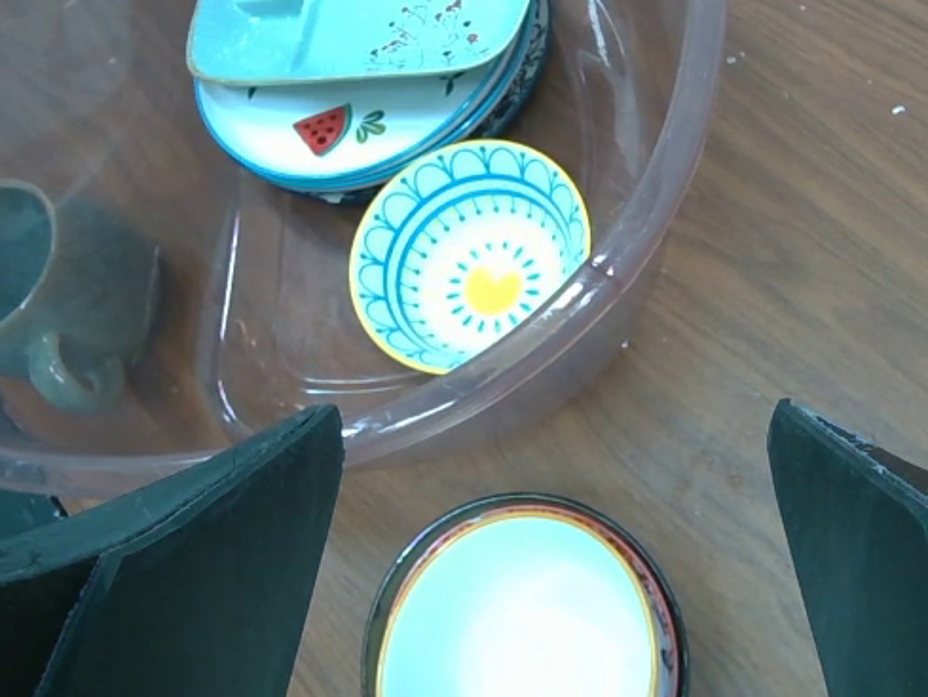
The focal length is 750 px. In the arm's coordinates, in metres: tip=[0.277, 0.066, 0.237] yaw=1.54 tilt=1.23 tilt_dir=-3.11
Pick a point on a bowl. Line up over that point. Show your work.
Bowl: pixel (526, 633)
Spot straight below the gripper: (646, 526)
Offset right in the image ≈ -0.046 m
Offset up in the image ≈ -0.046 m
Image right, in the arm's axes = (cos(yaw), sin(yaw)) = (cos(1.54), sin(1.54)) = (0.031, 1.000)
Image up, in the arm's axes = (-sin(yaw), cos(yaw)) = (-1.000, 0.031)
Move = offset right × image right + offset up × image up = -0.046 × (0.031, 1.000) + (-0.046) × (-1.000, 0.031) = (0.045, -0.047) m
New position = tip + move = (0.277, 0.066) + (0.045, -0.047) = (0.322, 0.019) m
Length of the move = √(0.045² + (-0.047)²) = 0.065 m
Lined up to begin with (within 0.02 m)? 0.065 ≥ 0.02, so no
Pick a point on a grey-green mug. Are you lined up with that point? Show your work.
Grey-green mug: pixel (54, 304)
Spot straight below the gripper: (646, 526)
Offset right in the image ≈ -0.288 m
Offset up in the image ≈ 0.106 m
Image right, in the arm's axes = (cos(yaw), sin(yaw)) = (cos(1.54), sin(1.54)) = (0.031, 1.000)
Image up, in the arm's axes = (-sin(yaw), cos(yaw)) = (-1.000, 0.031)
Move = offset right × image right + offset up × image up = -0.288 × (0.031, 1.000) + 0.106 × (-1.000, 0.031) = (-0.115, -0.285) m
New position = tip + move = (0.277, 0.066) + (-0.115, -0.285) = (0.162, -0.219) m
Length of the move = √((-0.115)² + (-0.285)²) = 0.307 m
Lined up (within 0.02 m)? 0.307 ≥ 0.02, so no
